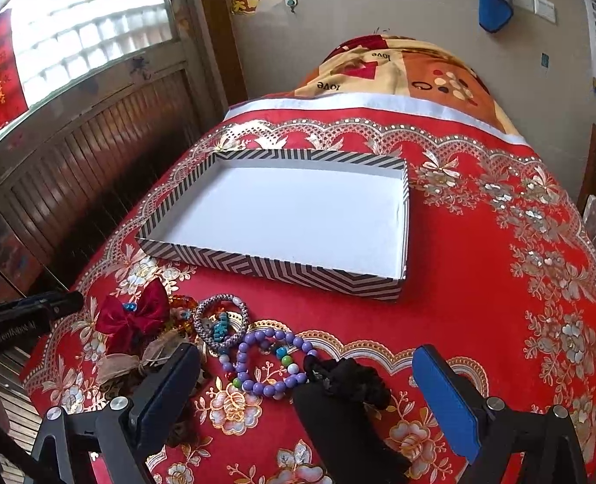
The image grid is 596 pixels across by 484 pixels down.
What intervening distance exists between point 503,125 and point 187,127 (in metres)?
0.855

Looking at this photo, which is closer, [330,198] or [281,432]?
[281,432]

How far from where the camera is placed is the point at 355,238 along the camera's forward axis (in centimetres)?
30.2

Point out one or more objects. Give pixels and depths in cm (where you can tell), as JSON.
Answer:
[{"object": "plain white floor", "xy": [281, 212], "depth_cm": 35.2}, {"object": "grey-and-white woven bangle", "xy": [222, 316]}]

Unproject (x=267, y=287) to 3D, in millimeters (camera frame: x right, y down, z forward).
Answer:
(-32, 47, 272)

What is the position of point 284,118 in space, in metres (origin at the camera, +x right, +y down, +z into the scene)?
(-0.028, -0.266, 0.526)

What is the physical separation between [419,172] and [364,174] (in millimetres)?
96

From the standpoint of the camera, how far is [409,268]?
0.867 ft

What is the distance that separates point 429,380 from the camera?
86mm

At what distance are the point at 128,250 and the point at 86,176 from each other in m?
0.255

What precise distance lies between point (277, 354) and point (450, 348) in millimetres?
156

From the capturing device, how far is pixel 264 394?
0.180 metres

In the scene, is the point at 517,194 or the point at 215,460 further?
the point at 517,194

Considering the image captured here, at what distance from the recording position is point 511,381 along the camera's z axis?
0.520 ft

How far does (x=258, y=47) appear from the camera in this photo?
0.730m

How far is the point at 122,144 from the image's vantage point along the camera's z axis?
50.2 cm

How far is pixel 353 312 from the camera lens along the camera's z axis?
0.238m

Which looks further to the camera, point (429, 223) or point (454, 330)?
point (429, 223)
